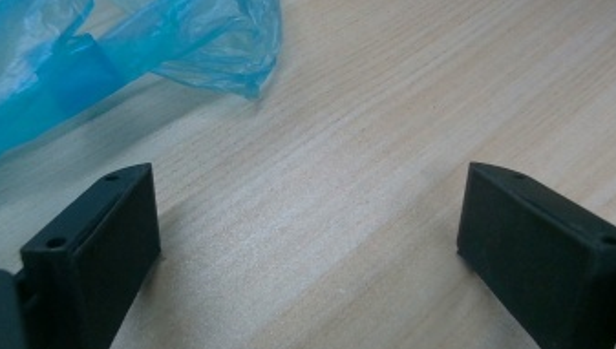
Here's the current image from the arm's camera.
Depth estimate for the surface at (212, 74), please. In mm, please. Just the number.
130

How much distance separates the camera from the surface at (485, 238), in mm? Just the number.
86

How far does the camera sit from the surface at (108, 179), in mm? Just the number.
79

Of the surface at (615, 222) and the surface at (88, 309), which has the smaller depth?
surface at (88, 309)

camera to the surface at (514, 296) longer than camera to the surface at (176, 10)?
No.

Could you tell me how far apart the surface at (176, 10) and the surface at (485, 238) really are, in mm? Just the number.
104

